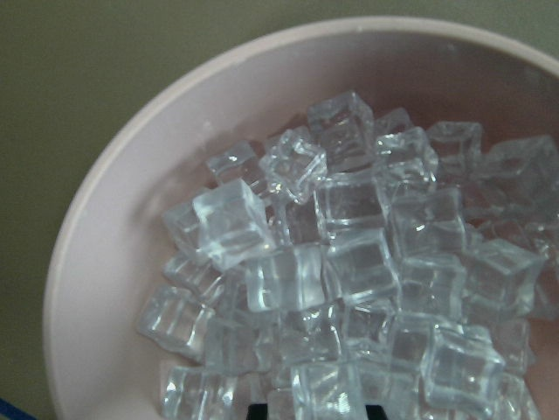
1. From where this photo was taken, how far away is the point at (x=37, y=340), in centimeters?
It's 23.6 cm away.
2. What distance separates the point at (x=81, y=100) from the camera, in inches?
Depth: 8.3 in.
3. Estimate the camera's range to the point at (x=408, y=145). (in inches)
Approximately 5.8 in.
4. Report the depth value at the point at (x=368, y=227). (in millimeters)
The camera is 154 mm from the point at (x=368, y=227).
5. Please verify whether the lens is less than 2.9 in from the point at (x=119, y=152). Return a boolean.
false
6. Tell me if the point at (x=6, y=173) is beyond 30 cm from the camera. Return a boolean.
false
